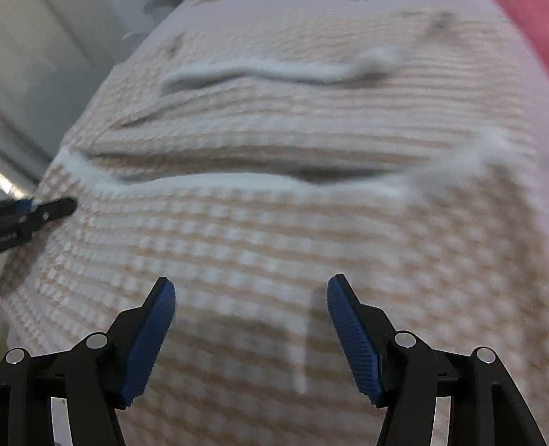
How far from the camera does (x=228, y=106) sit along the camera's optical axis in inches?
7.01

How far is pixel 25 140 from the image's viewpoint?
2.880 feet

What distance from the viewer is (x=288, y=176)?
14.7 cm

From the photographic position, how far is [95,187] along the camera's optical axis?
205 mm

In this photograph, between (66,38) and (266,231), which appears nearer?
(266,231)

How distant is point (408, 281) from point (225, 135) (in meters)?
0.118

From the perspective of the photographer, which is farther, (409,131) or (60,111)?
(60,111)

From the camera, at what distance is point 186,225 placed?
145 millimetres

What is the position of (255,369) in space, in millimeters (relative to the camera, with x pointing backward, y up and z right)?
(-112, -61, -7)

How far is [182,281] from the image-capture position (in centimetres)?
13.3

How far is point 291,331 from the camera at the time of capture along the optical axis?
0.115 meters

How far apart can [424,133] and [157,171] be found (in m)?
0.168

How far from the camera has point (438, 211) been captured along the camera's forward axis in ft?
0.380

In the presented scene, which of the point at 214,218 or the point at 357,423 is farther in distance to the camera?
the point at 214,218

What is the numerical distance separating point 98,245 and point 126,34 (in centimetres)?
141.6

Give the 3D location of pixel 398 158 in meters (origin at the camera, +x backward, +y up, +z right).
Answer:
(-0.129, 0.030, 0.059)

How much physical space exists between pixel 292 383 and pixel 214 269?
6.2cm

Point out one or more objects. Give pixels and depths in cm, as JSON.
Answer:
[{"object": "garment", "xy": [292, 231], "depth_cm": 13.1}]
